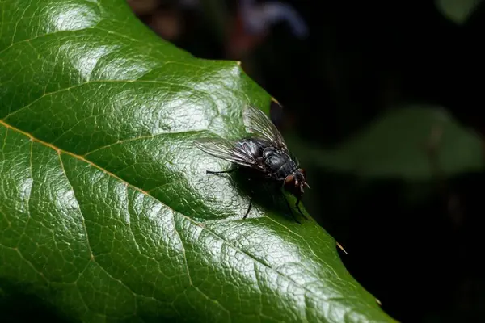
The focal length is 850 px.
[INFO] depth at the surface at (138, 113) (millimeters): 67
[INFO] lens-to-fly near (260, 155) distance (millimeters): 75
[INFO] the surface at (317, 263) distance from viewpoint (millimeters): 61
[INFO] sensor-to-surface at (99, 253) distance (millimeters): 63
